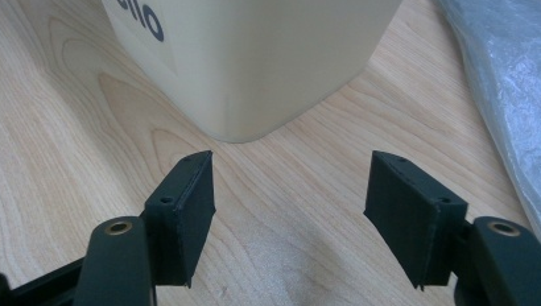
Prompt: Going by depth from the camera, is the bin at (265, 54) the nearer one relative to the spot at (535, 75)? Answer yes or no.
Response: Yes.

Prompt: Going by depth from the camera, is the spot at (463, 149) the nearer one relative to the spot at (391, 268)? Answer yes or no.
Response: No.

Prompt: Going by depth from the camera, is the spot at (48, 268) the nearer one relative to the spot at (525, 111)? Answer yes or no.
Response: Yes.

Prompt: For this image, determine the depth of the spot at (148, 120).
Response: Around 157 mm.

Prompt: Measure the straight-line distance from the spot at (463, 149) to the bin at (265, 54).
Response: Around 139 mm.

